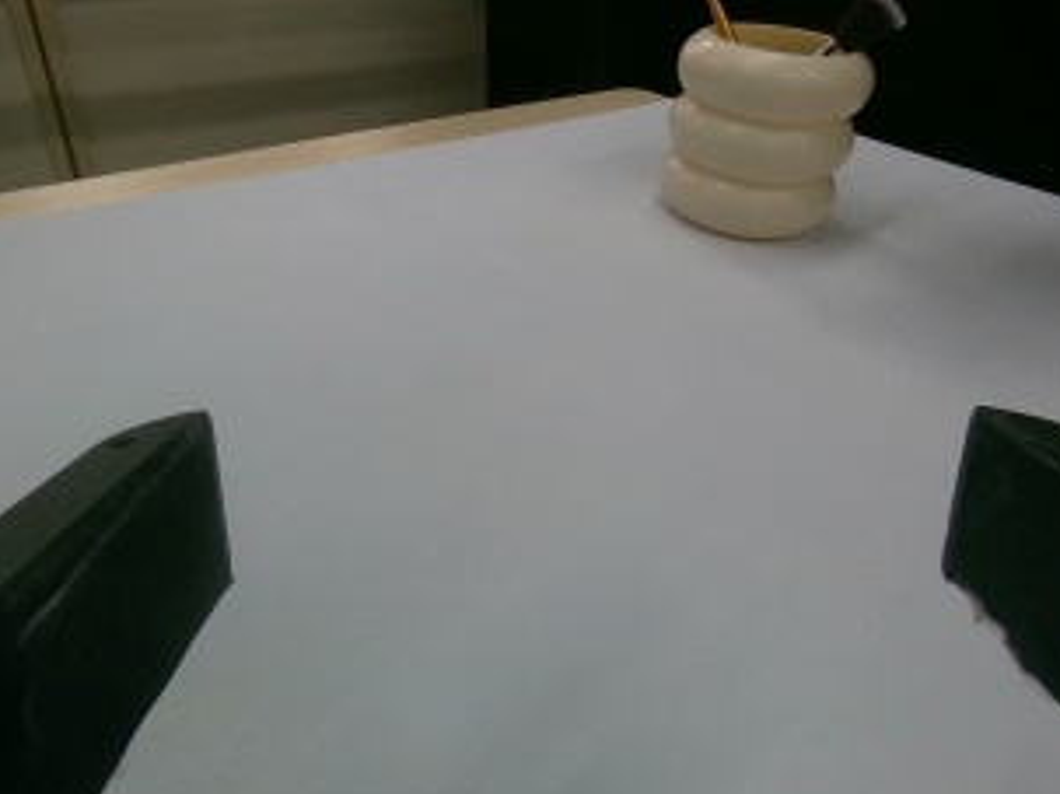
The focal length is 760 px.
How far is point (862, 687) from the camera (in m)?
0.199
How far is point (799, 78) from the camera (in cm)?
37.4
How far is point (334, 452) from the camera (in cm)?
26.0
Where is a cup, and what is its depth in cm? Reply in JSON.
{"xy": [771, 99], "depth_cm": 38.1}
